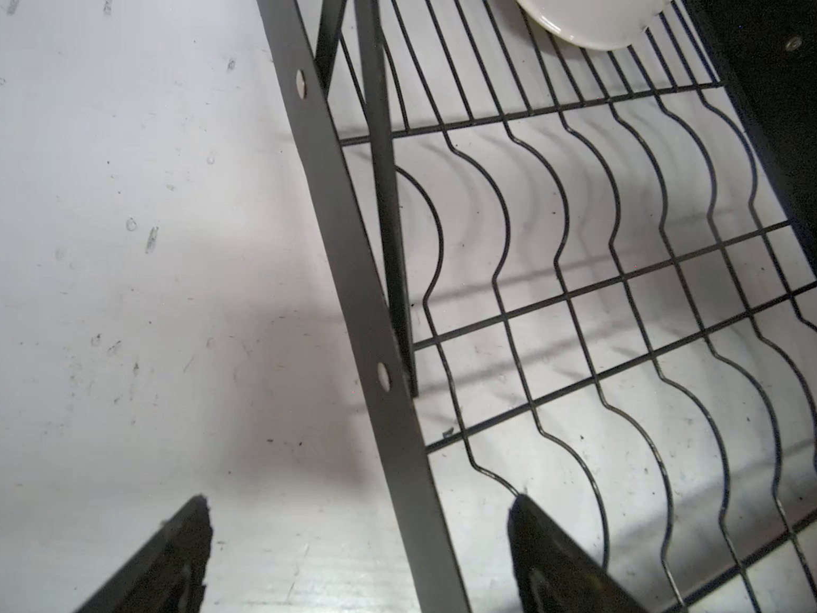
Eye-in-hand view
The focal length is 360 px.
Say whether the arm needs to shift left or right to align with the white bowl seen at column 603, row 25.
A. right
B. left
A.
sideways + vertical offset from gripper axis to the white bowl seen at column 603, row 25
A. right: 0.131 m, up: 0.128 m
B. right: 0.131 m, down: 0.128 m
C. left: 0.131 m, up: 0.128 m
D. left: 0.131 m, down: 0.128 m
A.
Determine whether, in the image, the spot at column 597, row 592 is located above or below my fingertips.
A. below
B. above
A.
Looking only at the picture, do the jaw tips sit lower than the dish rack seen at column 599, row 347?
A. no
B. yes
B.
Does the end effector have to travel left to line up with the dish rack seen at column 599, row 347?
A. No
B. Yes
A.
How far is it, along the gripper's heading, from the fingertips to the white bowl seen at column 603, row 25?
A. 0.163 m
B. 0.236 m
A.
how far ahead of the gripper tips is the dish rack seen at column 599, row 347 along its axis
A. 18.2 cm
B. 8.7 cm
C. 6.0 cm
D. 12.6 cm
B.
